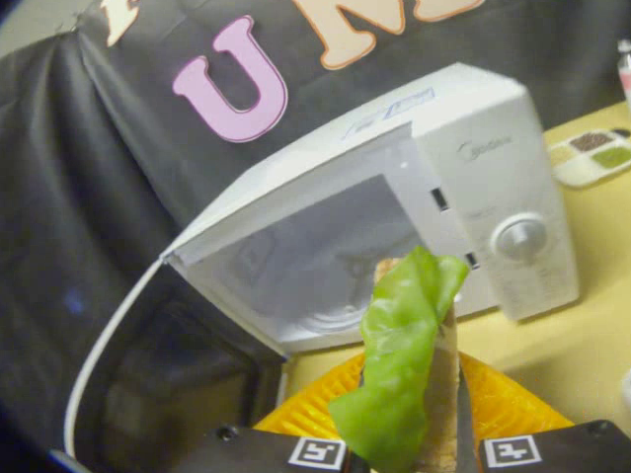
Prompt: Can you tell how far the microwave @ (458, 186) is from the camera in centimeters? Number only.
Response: 20.6

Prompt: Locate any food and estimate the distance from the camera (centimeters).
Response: (401, 354), 10.0 cm

